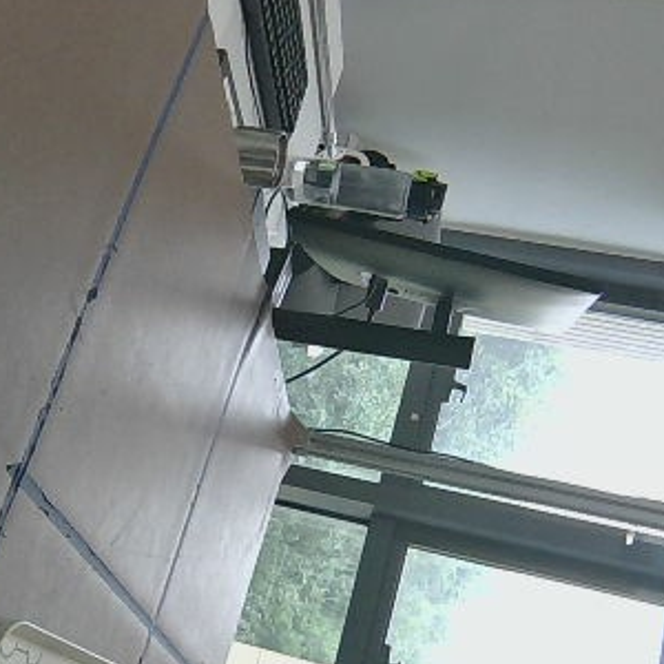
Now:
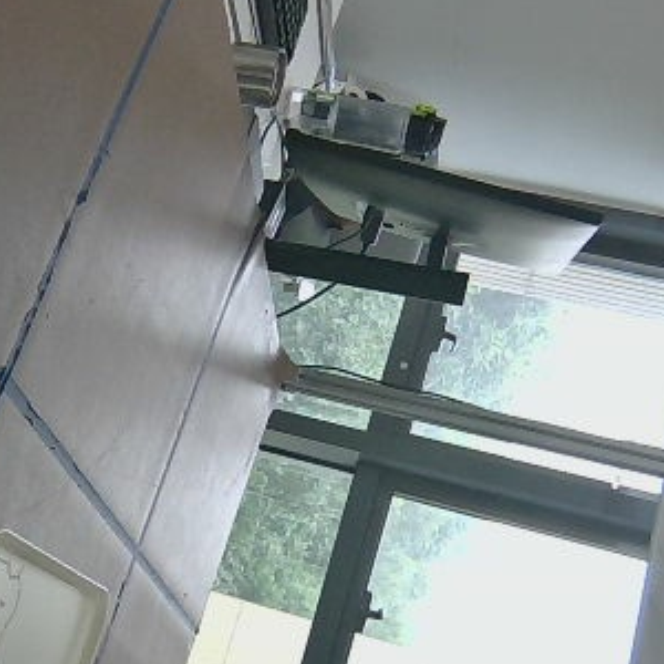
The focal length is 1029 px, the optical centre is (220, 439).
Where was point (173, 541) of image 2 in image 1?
[190, 612]
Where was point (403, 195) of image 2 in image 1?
[407, 267]
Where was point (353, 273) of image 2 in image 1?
[359, 341]
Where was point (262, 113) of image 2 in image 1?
[265, 191]
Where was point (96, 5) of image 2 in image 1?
[102, 113]
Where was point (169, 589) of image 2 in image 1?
[186, 660]
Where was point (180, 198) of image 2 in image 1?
[187, 282]
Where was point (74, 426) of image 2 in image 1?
[88, 511]
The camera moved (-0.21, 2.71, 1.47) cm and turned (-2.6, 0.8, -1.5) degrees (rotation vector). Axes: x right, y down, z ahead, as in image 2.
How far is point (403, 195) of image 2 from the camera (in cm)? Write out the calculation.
Match in image 1: (407, 267)
Lens distortion: small
Corrected for the turn = (407, 267) rotated by (2.6, -0.8, 1.5) degrees = (399, 224)
Disparity in y = 224 - 195 = 29 px
Pixels from centre = 224 - 439 = -215 px
Depth = (focal length · move down - pixels from centre · move ahead) / disparity = (1029 · 2.71 - (-215) · 1.47) / 29 = (2788.59 - (-316.05)) / 29 = 3104.64 / 29 = 107.1 cm
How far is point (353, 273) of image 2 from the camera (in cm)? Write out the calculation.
Match in image 1: (359, 341)
Lens distortion: small
Corrected for the turn = (359, 341) rotated by (2.6, -0.8, 1.5) degrees = (348, 297)
Disparity in y = 297 - 273 = 24 px
Pixels from centre = 297 - 439 = -142 px
Depth = (focal length · move down - pixels from centre · move ahead) / disparity = (1029 · 2.71 - (-142) · 1.47) / 24 = (2788.59 - (-208.74)) / 24 = 2997.33 / 24 = 124.9 cm
